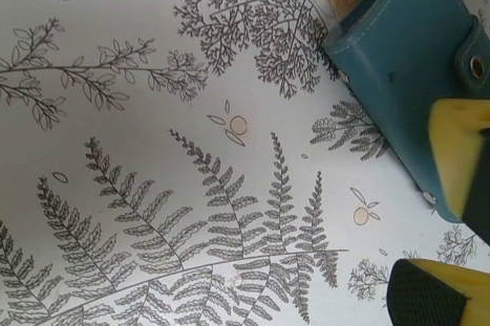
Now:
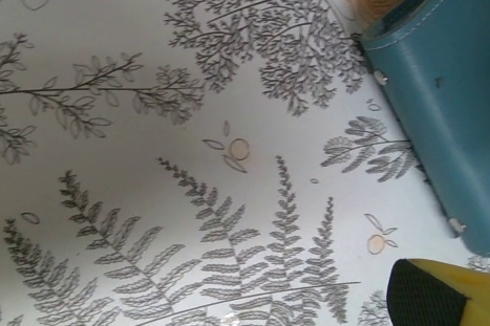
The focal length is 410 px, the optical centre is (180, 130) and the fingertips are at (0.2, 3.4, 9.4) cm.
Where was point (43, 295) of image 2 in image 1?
[70, 246]
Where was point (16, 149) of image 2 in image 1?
[49, 116]
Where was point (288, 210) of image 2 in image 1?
[282, 181]
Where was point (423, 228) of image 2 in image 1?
[402, 202]
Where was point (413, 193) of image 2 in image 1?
[391, 171]
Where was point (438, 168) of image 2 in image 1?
[403, 151]
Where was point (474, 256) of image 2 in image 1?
[450, 228]
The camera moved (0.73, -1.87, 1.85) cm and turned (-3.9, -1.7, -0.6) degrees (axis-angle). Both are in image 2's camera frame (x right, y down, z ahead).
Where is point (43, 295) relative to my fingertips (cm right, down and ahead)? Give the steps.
In image 1: (70, 246)
Lens distortion: small
With the camera's turn undone = (70, 246) rotated by (3.9, 1.7, 0.6) degrees = (84, 215)
Disparity in y = 215 - 295 = -80 px
Pixels from centre = 215 - 130 = 85 px
Depth = (focal length * move down - pixels from centre * move ahead) / disparity = (410 * (-1.87) - 85 * 1.85) / (-80) = (-766.7 - 157.25) / (-80) = -923.95 / (-80) = 11.5 cm
Right of the camera = (x - centre x) * depth / focal length = (43 - 180) * 11.5 / 410 = -3.8 cm
Down from the camera = (y - centre y) * depth / focal length = (295 - 130) * 11.5 / 410 = 4.6 cm
Offset = (right, down, depth) - fingertips = (-3.8, 4.6, 11.5) - (0.2, 3.4, 9.4) = (-4.0, 1.2, 2.1) cm
Between the fingers? no
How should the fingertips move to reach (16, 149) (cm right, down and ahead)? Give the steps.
In image 1: (49, 116)
Lens distortion: small
With the camera's turn undone = (49, 116) rotated by (3.9, 1.7, 0.6) degrees = (62, 87)
Disparity in y = 87 - 149 = -62 px
Pixels from centre = 87 - 130 = -43 px
Depth = (focal length * move down - pixels from centre * move ahead) / disparity = (410 * (-1.87) - (-43) * 1.85) / (-62) = (-766.7 - (-79.55)) / (-62) = -687.15 / (-62) = 11.1 cm
Right of the camera = (x - centre x) * depth / focal length = (16 - 180) * 11.1 / 410 = -4.4 cm
Down from the camera = (y - centre y) * depth / focal length = (149 - 130) * 11.1 / 410 = 0.5 cm
Offset = (right, down, depth) - fingertips = (-4.4, 0.5, 11.1) - (0.2, 3.4, 9.4) = (-4.6, -2.9, 1.7) cm
Between the fingers? no
